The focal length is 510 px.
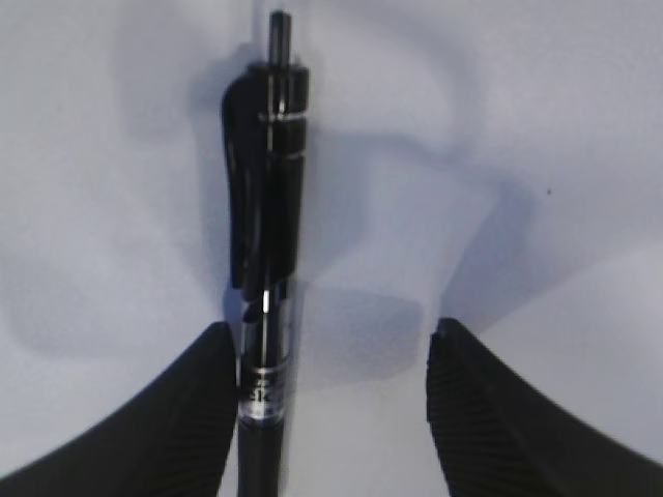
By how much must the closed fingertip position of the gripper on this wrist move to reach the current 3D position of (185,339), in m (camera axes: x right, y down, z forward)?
(-0.034, 0.001, 0.002)

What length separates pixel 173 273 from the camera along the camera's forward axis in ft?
0.379

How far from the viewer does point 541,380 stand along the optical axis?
0.431ft

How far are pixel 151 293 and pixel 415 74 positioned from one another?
2.98 inches

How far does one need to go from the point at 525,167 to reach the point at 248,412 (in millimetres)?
84

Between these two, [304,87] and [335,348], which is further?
[335,348]

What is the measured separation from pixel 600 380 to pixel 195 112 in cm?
11.8

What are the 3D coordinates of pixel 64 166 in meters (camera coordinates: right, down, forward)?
(-0.054, -0.013, 0.104)

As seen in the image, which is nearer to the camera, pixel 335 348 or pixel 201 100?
pixel 201 100

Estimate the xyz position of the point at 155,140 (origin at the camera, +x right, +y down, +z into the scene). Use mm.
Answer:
(-35, -18, 102)

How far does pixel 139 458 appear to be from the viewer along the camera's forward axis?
0.224ft

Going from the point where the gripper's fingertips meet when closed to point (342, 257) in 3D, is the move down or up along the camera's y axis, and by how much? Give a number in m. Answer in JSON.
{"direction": "up", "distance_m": 0.019}

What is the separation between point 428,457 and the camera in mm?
143

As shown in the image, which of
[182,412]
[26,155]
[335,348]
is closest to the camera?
[182,412]

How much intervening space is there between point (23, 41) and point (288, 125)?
51 mm

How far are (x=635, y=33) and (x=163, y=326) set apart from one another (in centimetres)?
11.7

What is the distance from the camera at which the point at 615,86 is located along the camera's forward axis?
0.324ft

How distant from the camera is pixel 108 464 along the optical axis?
0.219 feet

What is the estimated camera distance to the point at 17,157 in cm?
10.3

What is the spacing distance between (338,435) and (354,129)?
0.278 feet

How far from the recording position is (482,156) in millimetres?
105

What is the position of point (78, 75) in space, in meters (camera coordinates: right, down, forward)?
(-0.048, -0.029, 0.096)

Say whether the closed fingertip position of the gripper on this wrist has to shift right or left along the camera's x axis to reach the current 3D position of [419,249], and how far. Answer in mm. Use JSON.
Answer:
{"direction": "right", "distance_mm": 20}

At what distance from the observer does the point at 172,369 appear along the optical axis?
0.308 feet

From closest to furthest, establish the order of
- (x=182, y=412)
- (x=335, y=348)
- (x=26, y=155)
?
1. (x=182, y=412)
2. (x=26, y=155)
3. (x=335, y=348)

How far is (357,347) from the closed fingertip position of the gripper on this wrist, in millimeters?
10
